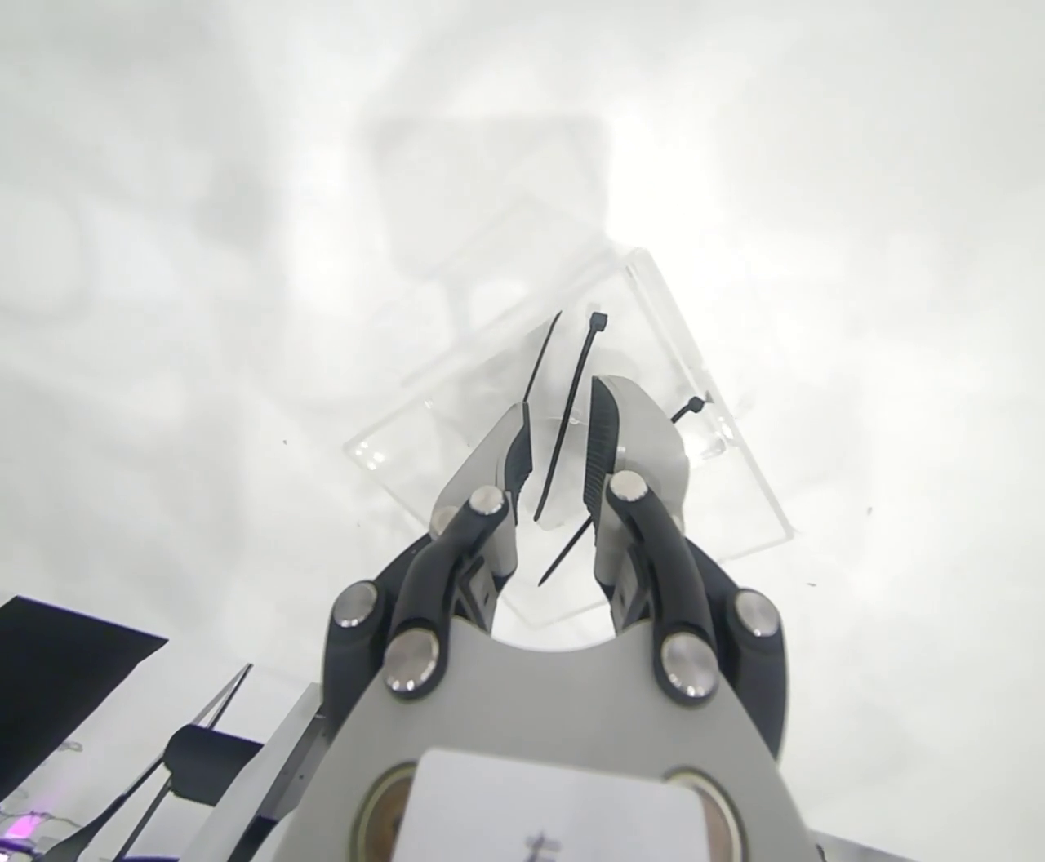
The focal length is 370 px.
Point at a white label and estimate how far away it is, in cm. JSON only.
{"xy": [473, 806], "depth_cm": 4.4}
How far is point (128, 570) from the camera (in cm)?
19.4
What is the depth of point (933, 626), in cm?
17.8
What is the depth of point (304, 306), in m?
0.124
